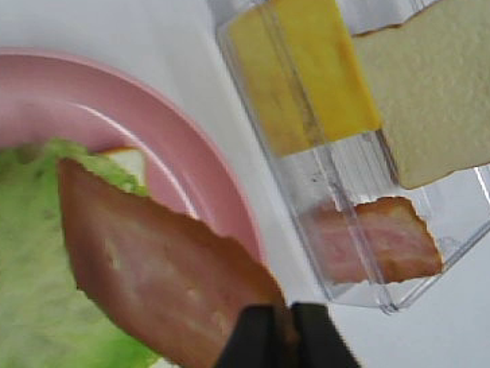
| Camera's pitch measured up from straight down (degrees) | 39 degrees |
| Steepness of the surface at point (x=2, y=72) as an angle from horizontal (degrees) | 60 degrees |
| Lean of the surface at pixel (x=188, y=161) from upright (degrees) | 35 degrees |
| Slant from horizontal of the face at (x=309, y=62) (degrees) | 87 degrees |
